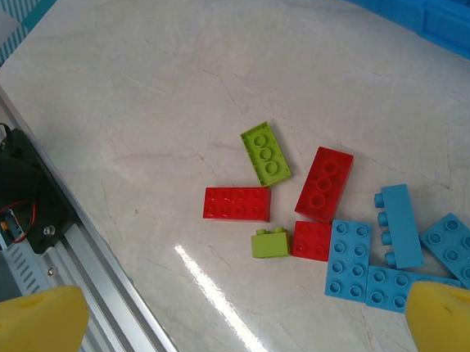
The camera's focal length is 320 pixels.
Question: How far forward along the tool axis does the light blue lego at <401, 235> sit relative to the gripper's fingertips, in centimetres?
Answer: 13

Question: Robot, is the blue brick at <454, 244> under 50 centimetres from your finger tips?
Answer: Yes.

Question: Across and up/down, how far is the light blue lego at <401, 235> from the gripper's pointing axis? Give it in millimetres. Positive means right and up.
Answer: [121, -73]

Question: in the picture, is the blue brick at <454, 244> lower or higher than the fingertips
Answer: Higher.

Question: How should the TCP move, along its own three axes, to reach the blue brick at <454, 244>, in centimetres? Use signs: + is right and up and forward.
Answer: [16, -8, 13]

